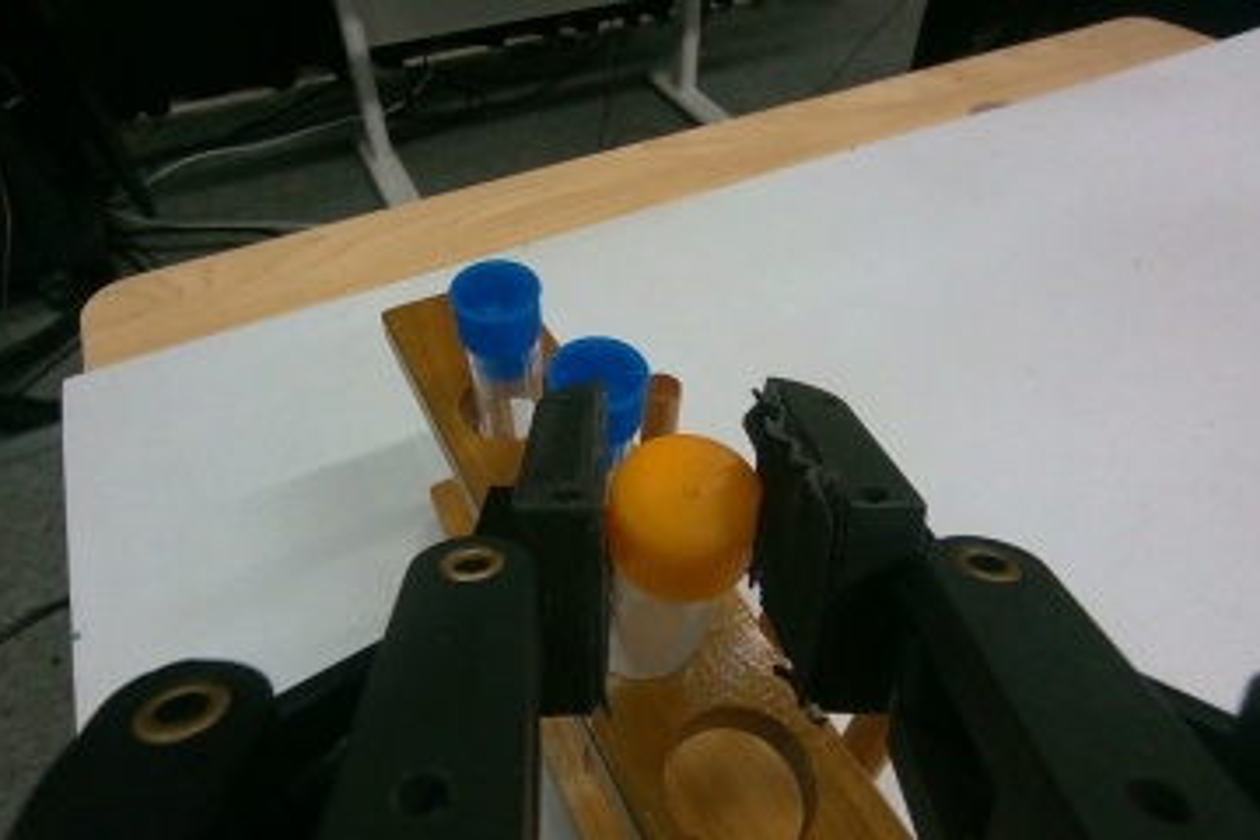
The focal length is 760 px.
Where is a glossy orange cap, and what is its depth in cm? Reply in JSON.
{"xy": [687, 488], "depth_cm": 9.0}
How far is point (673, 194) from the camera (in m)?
0.431
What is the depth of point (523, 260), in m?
0.356
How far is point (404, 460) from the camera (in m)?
0.271
